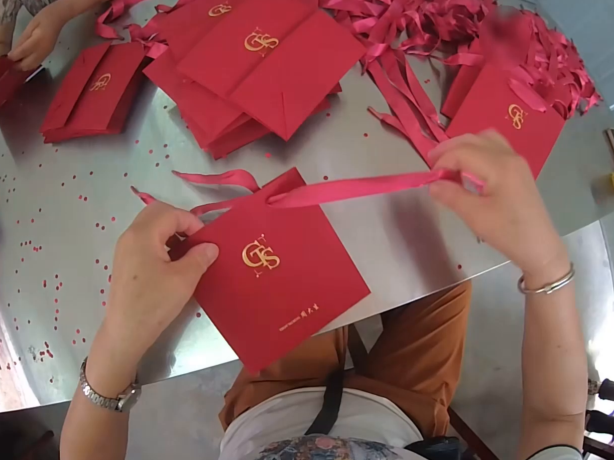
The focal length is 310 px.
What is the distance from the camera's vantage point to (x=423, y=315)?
19.09 inches

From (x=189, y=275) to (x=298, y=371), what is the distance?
0.26 metres

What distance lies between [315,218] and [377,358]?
316 mm

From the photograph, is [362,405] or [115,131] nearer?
[115,131]

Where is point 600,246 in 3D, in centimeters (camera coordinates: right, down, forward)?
(186.3, 1.4, 129.0)

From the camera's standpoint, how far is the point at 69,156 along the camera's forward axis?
0.31m

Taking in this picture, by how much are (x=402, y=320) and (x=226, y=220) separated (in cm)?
36.9

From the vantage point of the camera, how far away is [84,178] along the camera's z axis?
0.996 ft

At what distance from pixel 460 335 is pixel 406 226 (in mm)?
232

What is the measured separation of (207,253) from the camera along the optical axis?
25.2 centimetres

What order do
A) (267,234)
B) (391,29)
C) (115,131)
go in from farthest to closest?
(391,29) > (115,131) > (267,234)

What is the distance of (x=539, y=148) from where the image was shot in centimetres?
31.9

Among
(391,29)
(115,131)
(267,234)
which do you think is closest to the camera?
(267,234)

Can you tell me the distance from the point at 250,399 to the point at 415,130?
0.42m

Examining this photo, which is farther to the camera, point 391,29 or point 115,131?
point 391,29

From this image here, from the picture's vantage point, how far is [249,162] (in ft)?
1.15

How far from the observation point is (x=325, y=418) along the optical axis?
31.2cm

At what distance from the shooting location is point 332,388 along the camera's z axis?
374 millimetres

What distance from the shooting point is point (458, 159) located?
0.21m

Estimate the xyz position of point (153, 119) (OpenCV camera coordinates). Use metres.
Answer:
(-0.186, -0.140, 0.325)

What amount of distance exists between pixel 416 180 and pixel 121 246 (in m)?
0.24

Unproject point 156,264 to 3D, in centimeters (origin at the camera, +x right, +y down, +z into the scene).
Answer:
(-11.1, 2.2, 20.5)
